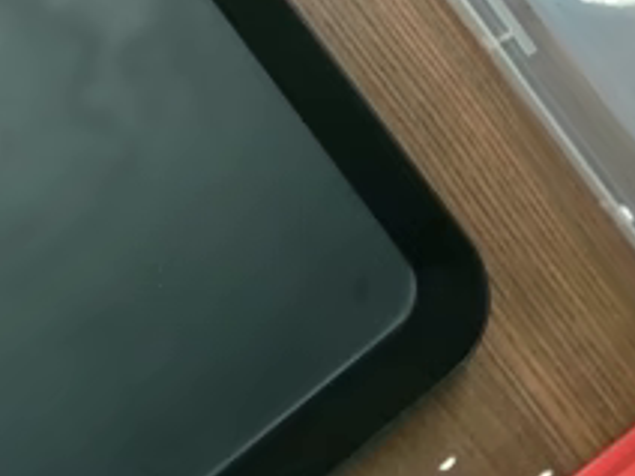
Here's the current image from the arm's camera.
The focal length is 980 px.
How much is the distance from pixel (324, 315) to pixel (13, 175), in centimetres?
That's roughly 10.4 cm.
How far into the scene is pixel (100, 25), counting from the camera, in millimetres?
Roughly 295 mm from the viewpoint.
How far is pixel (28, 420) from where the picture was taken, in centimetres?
It's 29.4 cm away.
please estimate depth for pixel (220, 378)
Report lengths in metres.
Somewhere near 0.304 m.
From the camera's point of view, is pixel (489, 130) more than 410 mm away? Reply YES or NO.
NO
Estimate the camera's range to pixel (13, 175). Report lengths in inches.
The depth is 11.5 in.
